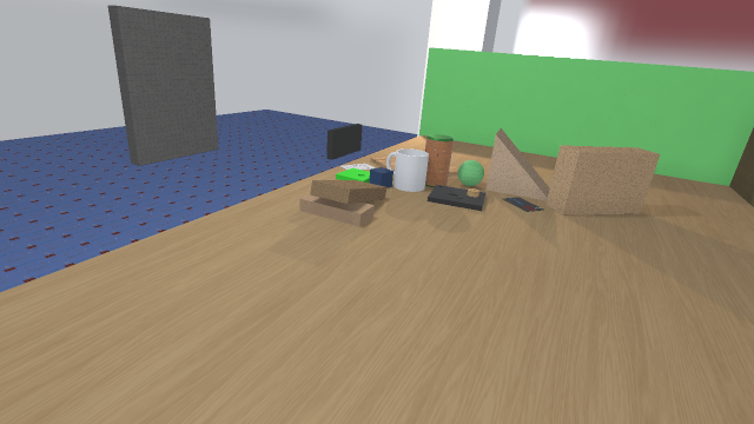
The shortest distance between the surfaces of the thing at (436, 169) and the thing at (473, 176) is 1 inch.
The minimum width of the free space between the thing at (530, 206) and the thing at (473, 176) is 3 inches.
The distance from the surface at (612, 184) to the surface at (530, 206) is 7 inches.
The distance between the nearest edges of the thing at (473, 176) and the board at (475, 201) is 2 inches.
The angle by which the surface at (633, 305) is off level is 0 degrees.
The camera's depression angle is 21 degrees.
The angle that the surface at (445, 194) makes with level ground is 2 degrees.
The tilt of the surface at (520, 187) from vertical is 0 degrees.
